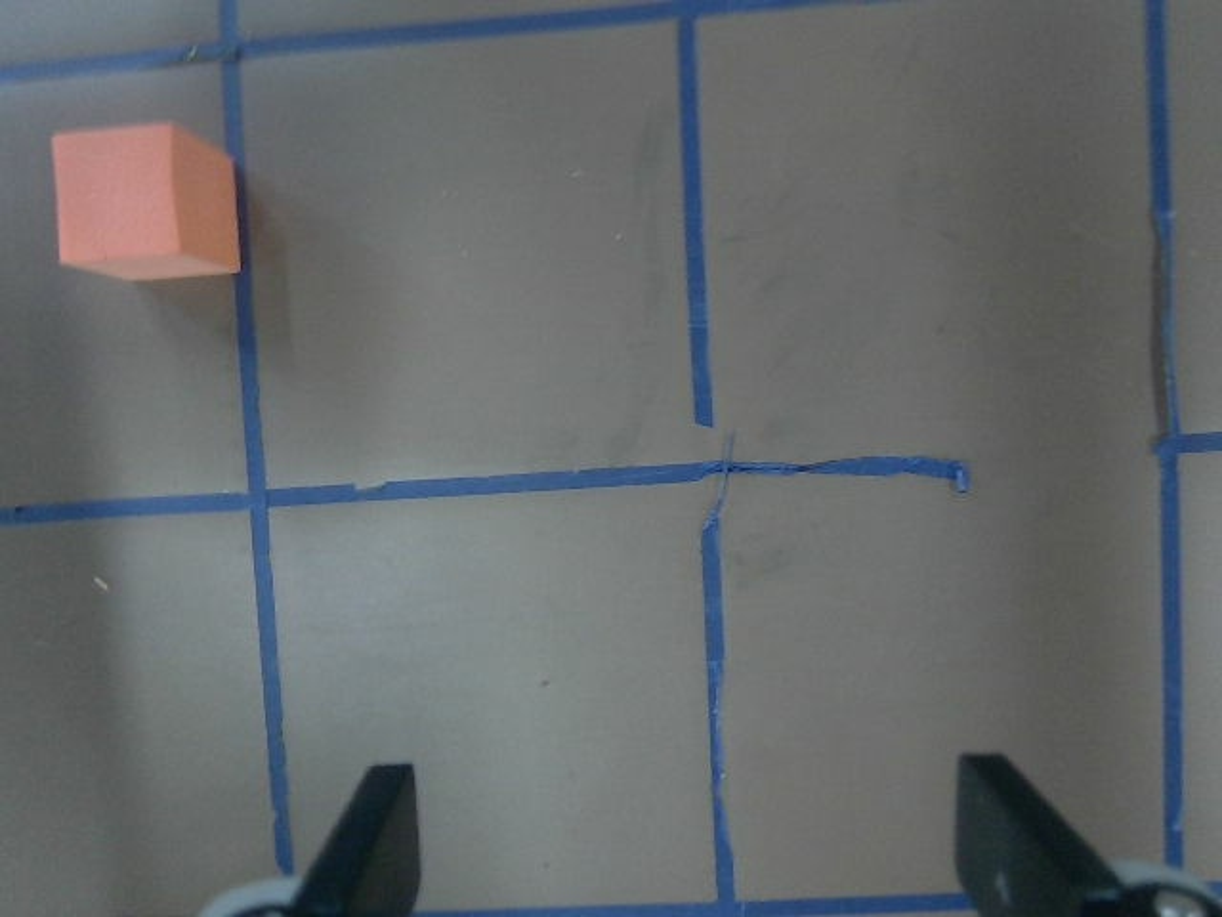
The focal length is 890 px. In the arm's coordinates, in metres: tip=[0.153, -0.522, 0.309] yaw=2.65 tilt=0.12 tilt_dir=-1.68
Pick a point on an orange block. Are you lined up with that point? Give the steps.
Orange block: at (146, 195)
Where the gripper would land: (670, 573)
Offset right in the picture ≈ -0.242 m
Offset up in the picture ≈ 0.190 m
Picture right, in the arm's axes = (cos(yaw), sin(yaw)) = (cos(2.65), sin(2.65)) = (-0.882, 0.472)
Picture up, in the arm's axes = (-sin(yaw), cos(yaw)) = (-0.472, -0.882)
Move = offset right × picture right + offset up × picture up = -0.242 × (-0.882, 0.472) + 0.190 × (-0.472, -0.882) = (0.124, -0.282) m
Goal = tip + move = (0.153, -0.522) + (0.124, -0.282) = (0.277, -0.804) m
Length of the move = √(0.124² + (-0.282)²) = 0.308 m
Lined up (within 0.02 m)? 0.308 ≥ 0.02, so no
